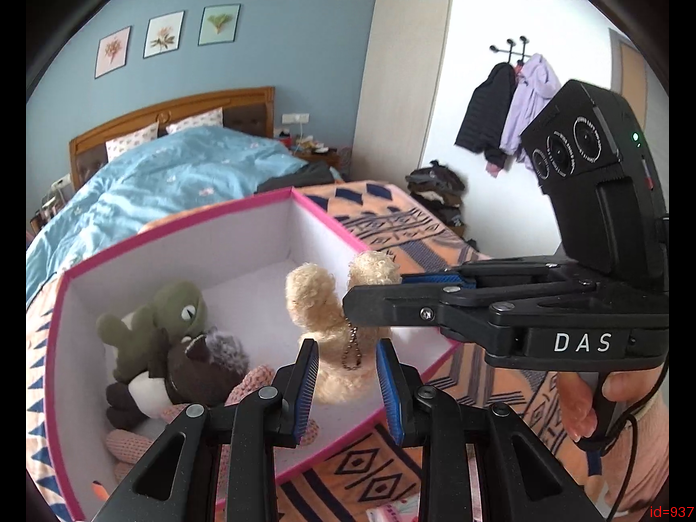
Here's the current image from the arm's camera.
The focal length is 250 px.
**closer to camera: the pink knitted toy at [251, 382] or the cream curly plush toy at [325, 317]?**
cream curly plush toy

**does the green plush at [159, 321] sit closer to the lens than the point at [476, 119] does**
yes

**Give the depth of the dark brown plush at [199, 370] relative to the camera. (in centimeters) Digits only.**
14.2

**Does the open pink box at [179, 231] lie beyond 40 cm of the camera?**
no

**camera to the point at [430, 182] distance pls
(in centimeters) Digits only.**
138.1

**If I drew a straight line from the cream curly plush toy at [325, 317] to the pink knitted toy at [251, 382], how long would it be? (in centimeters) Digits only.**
7.5

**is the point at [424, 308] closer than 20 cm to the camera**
yes

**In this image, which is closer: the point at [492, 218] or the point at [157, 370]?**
point at [157, 370]

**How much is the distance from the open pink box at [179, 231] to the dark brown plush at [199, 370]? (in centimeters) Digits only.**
14.7

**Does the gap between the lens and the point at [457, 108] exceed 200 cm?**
no

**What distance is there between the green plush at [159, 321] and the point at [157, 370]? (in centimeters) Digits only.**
5.5

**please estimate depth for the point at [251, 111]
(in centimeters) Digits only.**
145.2

